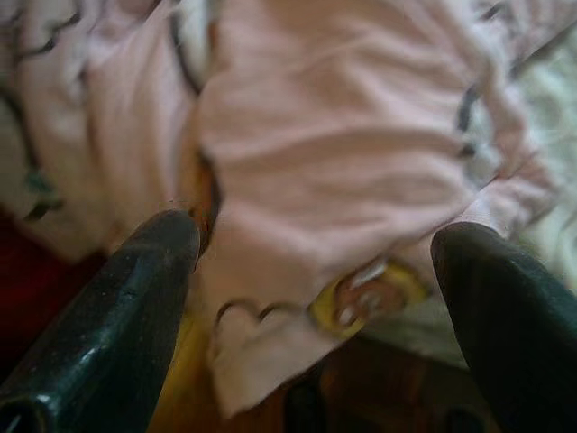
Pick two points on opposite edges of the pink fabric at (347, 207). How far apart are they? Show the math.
Actual size: about 25.0 cm
Edge pixels: (222, 207), (549, 207)
Size in pixels = 549 - 222 = 327 px
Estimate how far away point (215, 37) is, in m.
0.27
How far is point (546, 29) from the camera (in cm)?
29.8
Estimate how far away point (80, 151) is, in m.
0.28
